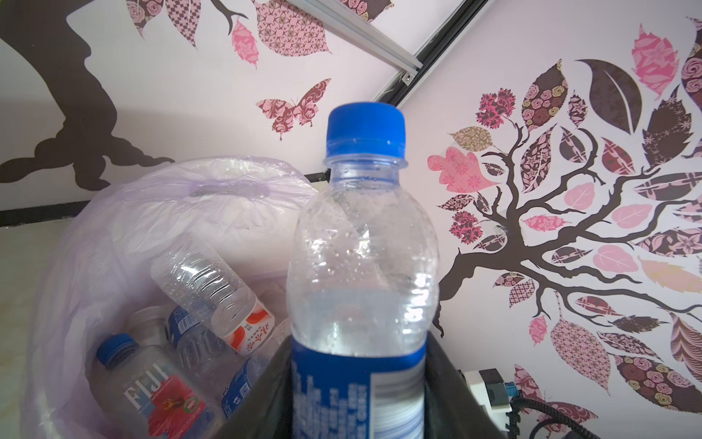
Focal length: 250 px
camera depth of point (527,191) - 0.597 m
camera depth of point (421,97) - 0.717 m
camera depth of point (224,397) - 0.285 m
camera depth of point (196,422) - 0.248 m
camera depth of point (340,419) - 0.063 m
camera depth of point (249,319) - 0.327 m
